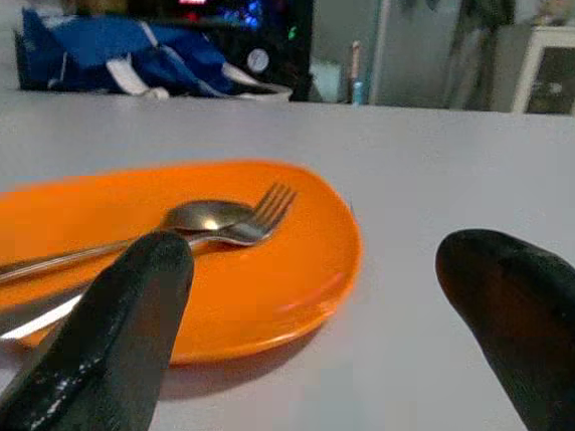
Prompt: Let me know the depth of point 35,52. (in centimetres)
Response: approx. 76.1cm

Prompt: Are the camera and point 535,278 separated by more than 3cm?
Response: yes

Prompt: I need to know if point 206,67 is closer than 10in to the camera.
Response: no

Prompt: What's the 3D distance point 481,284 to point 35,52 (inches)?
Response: approx. 35.6in

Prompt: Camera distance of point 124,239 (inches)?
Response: approx. 9.3in

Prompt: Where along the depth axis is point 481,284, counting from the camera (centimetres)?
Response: approx. 8.7cm

